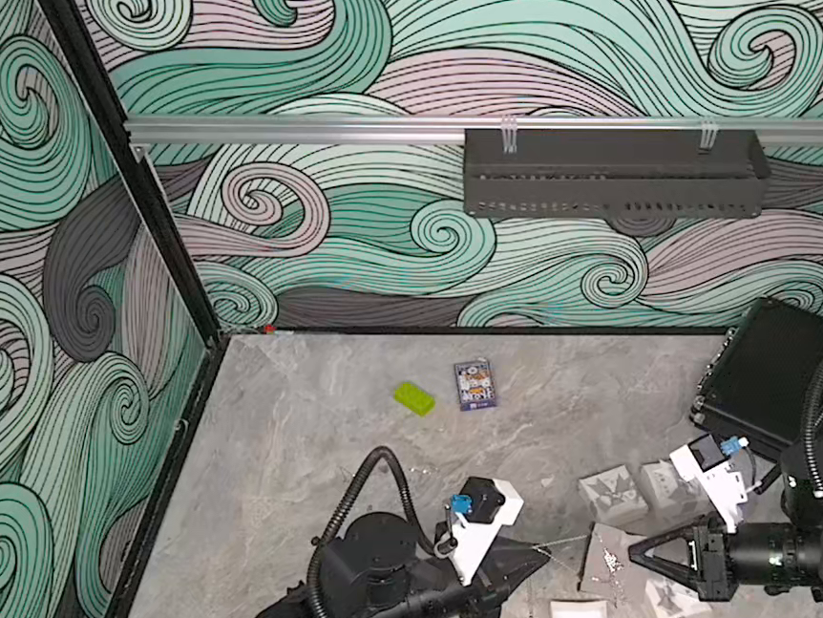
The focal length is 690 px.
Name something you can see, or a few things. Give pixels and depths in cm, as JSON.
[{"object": "green rectangular block", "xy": [409, 394], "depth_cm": 112.2}]
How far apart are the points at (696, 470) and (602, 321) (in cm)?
65.9
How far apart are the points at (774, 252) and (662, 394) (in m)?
0.306
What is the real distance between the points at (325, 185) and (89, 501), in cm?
55.7
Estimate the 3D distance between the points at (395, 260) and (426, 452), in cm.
33.7
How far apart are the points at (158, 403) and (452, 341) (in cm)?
48.6
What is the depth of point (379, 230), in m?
1.127
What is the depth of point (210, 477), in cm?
104.2
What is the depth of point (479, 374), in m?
1.154
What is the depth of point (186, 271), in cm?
115.0
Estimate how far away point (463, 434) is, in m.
1.099
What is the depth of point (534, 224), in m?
1.120
